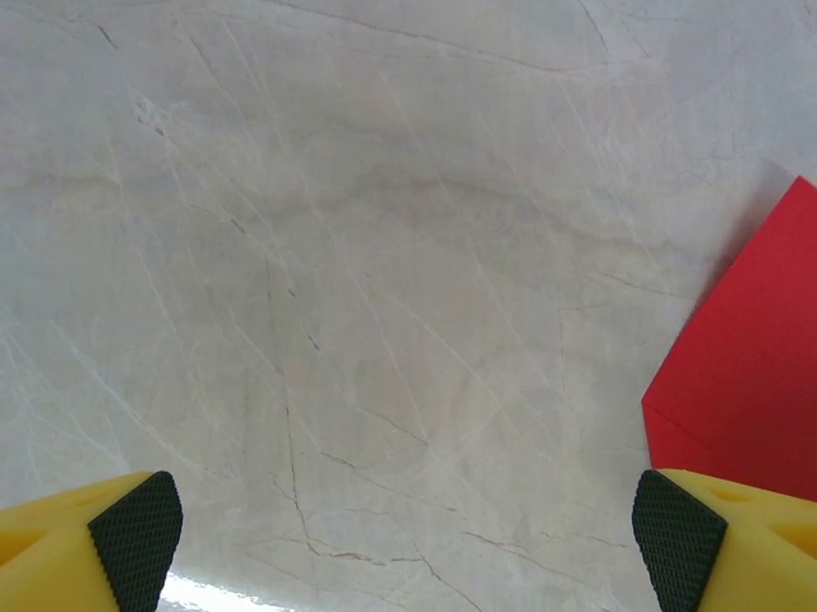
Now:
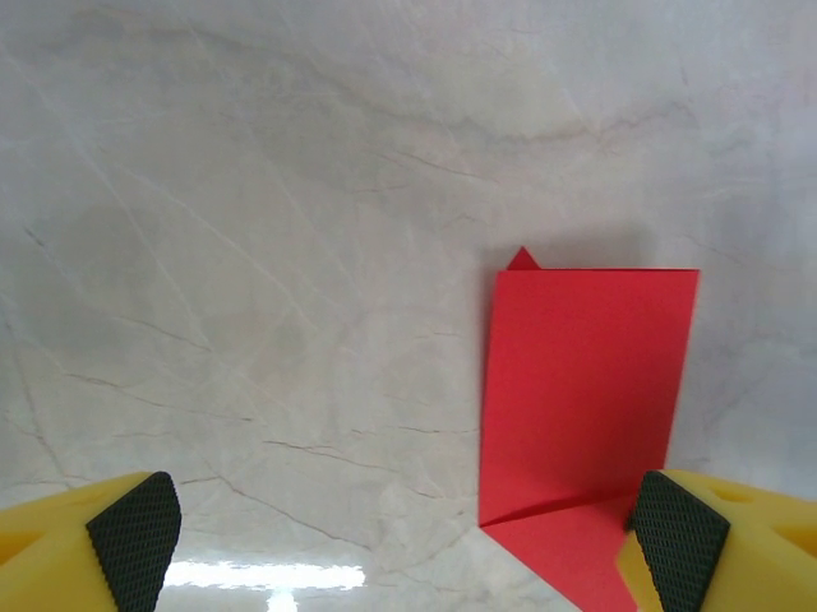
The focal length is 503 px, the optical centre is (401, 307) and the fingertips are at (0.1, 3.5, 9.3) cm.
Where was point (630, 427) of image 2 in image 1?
out of view
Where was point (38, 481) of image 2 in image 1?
[289, 538]
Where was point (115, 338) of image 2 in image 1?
[357, 426]
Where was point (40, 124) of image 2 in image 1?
[328, 256]
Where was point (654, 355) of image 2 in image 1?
out of view
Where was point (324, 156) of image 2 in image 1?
[536, 278]
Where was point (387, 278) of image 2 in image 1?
[584, 389]
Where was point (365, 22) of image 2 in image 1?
[578, 162]
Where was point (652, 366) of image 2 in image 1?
out of view
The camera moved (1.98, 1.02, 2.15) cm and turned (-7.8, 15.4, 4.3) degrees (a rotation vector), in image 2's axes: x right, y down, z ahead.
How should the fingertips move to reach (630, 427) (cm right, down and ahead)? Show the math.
Match in image 1: out of view, so can't triangulate
Depth ≈ 21.6 cm
Right of the camera = (x - centre x) * depth / focal length = (630 - 401) * 21.6 / 503 = 9.8 cm
Down from the camera = (y - centre y) * depth / focal length = (427 - 307) * 21.6 / 503 = 5.2 cm
Offset = (right, down, depth) - fingertips = (9.8, 5.2, 21.6) - (0.1, 3.5, 9.3) = (9.7, 1.7, 12.3) cm
Between the fingers? no
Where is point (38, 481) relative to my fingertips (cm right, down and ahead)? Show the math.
Match in image 1: (289, 538)
Lens distortion: small
With the camera's turn undone = (289, 538) rotated by (7.8, -15.4, -4.3) degrees = (162, 490)
Parallax in x = 162 - 38 = 124 px
Pixels from centre = 162 - 401 = -239 px
Depth = (focal length * move right - pixels from centre * move ahead) / parallax = (503 * 1.98 - (-239) * 2.15) / 124 = (995.94 - (-513.85)) / 124 = 1509.79 / 124 = 12.2 cm
Right of the camera = (x - centre x) * depth / focal length = (38 - 401) * 12.2 / 503 = -8.8 cm
Down from the camera = (y - centre y) * depth / focal length = (481 - 307) * 12.2 / 503 = 4.2 cm
Offset = (right, down, depth) - fingertips = (-8.8, 4.2, 12.2) - (0.1, 3.5, 9.3) = (-8.9, 0.7, 2.9) cm
Between the fingers? no
